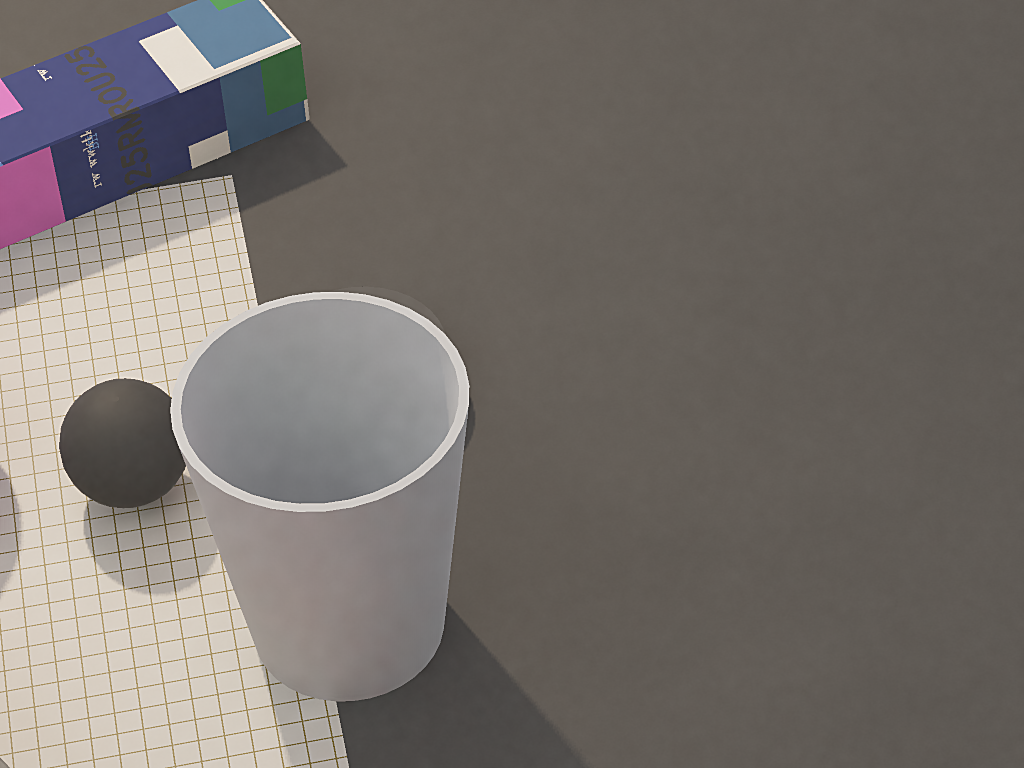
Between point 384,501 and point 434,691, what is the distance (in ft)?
0.346

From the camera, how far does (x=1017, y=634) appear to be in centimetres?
87.8

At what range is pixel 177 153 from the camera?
103.0cm

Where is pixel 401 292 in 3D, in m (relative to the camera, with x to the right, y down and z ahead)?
(-0.039, -0.033, 0.992)

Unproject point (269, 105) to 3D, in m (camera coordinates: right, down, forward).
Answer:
(-0.090, -0.104, 1.039)

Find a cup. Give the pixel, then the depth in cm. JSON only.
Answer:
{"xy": [328, 438], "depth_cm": 87.5}

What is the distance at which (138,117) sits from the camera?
100.8 cm

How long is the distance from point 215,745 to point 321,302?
0.141 m

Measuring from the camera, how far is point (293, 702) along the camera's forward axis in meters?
0.870

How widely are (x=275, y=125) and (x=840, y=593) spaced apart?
0.298m

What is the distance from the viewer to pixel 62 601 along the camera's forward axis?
0.901 m

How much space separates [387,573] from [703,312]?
0.209 meters

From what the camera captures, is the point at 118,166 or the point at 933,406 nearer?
the point at 933,406

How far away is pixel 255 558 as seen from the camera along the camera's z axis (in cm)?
81.2

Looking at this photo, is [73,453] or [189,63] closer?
[73,453]

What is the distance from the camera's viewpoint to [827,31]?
1.081 meters

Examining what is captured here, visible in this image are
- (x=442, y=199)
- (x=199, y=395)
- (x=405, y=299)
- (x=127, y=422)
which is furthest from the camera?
(x=442, y=199)

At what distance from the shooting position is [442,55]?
1.079 meters
